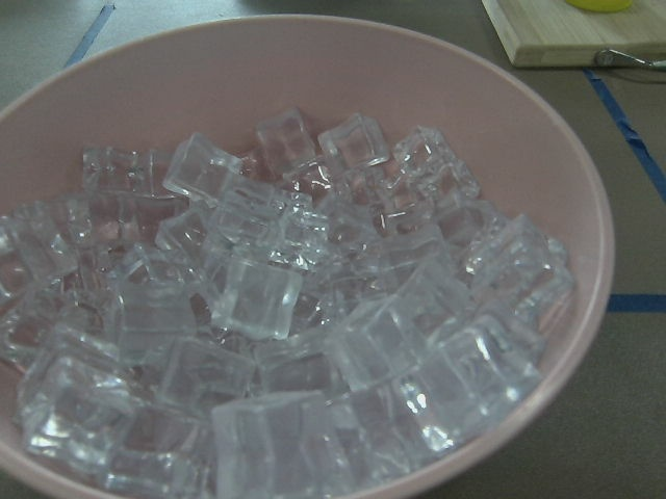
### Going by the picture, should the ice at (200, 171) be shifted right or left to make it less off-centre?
right

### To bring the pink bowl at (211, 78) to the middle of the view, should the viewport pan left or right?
left

